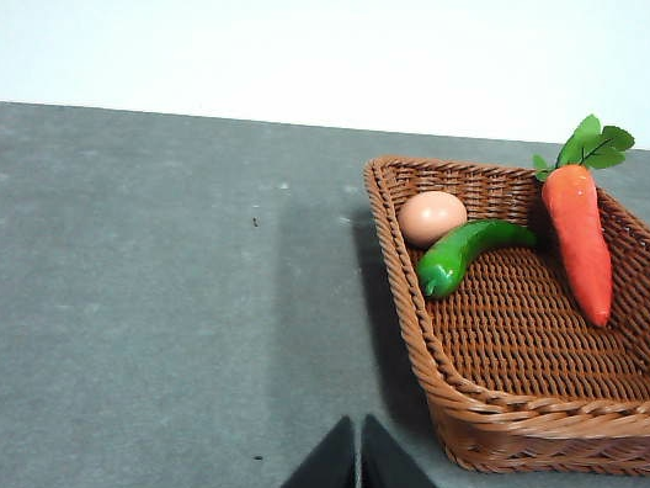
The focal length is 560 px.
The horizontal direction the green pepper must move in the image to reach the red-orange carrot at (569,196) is right.
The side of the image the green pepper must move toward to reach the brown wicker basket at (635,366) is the right.
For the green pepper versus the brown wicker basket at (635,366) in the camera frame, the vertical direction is up.
